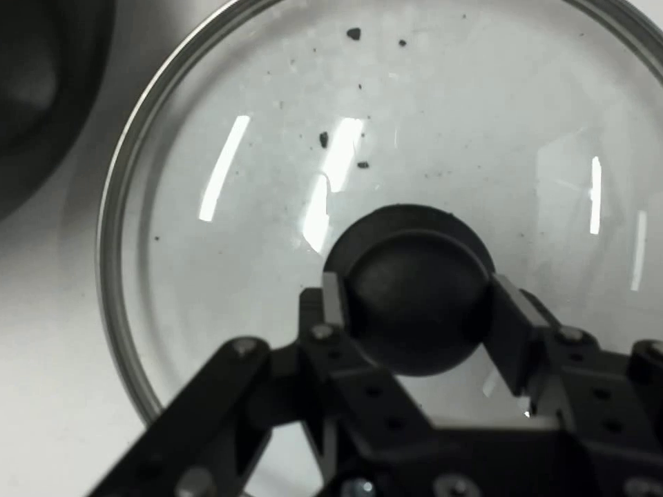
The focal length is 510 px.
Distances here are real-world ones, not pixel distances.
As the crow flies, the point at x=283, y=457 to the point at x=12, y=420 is 14.2 cm.
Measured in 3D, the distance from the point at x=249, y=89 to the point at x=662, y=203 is 18.4 cm.
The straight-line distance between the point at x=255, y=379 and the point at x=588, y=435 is 6.3 cm.
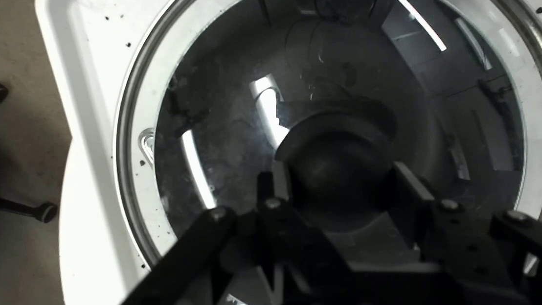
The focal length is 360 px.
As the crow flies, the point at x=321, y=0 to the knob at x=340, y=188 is 11.4 cm.
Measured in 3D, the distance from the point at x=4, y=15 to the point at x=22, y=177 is 55.4 cm.
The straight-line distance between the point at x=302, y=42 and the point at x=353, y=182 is 9.6 cm.
